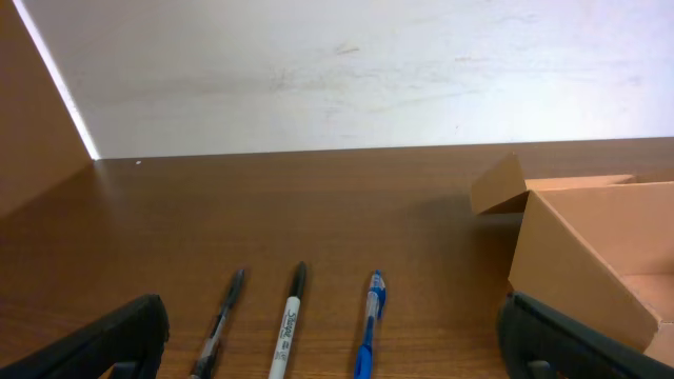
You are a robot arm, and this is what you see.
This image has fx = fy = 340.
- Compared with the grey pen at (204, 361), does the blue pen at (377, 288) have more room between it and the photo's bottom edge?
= yes
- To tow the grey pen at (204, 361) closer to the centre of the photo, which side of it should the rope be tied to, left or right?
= right
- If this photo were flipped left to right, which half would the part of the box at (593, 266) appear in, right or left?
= left
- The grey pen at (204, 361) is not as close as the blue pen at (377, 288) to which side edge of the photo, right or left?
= right
